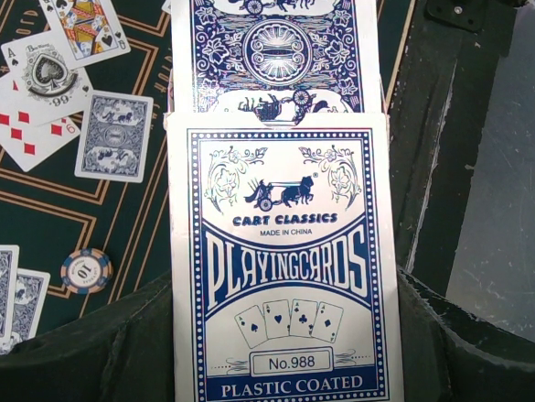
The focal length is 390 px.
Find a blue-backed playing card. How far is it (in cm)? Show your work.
Pixel: (117, 119)
Endpoints: (108, 179), (119, 93)
Size in pixels = √((119 - 108)² + (179 - 93)²) = 87 px
Physical size ≈ 8.7 cm
Depth = focal length × physical size / size in pixels = 390 × 8.7 / 87 = 39.0 cm
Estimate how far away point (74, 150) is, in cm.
37.8
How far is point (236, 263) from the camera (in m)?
0.109
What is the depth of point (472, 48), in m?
0.460
